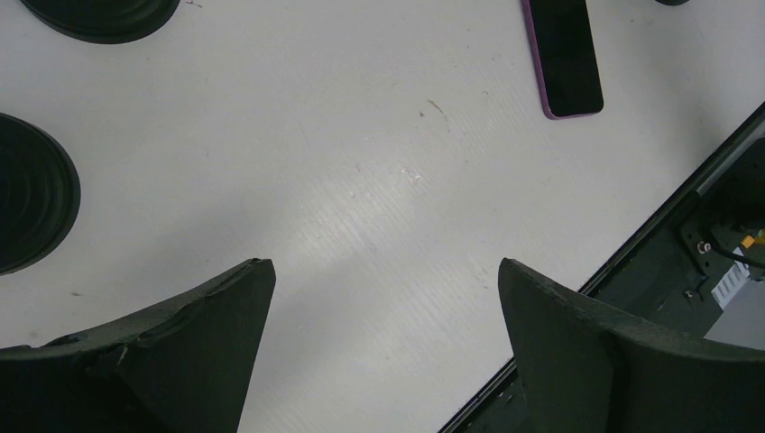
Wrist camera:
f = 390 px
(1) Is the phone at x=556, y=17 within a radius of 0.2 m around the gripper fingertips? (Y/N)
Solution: N.
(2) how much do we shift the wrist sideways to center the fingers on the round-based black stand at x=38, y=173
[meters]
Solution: Around 0.241 m to the left.
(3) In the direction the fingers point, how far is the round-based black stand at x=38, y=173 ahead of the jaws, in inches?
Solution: 4.5 in forward.
